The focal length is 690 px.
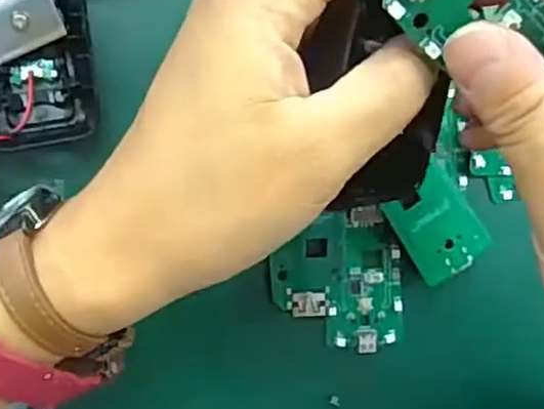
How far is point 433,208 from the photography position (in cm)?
28.0

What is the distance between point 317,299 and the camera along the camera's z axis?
276mm

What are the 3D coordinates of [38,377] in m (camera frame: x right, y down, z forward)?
(-0.066, 0.049, 0.191)

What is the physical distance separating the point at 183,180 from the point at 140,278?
2.8 cm

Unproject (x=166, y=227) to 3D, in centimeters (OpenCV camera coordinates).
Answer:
(-2.6, 0.6, 17.0)

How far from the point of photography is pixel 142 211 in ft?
0.565

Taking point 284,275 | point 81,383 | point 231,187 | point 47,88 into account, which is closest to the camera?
point 231,187

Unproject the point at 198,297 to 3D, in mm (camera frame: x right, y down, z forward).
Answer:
(-31, 40, 288)

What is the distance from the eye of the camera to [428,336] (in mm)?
290

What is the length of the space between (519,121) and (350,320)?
0.136 meters

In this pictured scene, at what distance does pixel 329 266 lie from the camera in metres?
0.277

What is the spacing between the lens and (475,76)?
17.5 cm

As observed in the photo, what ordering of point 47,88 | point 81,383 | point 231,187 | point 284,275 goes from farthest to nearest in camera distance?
point 284,275 → point 47,88 → point 81,383 → point 231,187

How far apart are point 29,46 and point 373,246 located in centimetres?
15.4

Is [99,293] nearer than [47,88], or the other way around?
[99,293]

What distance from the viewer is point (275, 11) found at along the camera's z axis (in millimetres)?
168

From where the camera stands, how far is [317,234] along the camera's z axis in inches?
10.85

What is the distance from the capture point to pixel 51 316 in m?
0.179

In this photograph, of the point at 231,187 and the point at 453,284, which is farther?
the point at 453,284

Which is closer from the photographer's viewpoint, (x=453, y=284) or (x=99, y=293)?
(x=99, y=293)

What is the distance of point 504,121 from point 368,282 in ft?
0.400

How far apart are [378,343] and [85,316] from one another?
0.480 feet

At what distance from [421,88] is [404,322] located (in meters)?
0.129
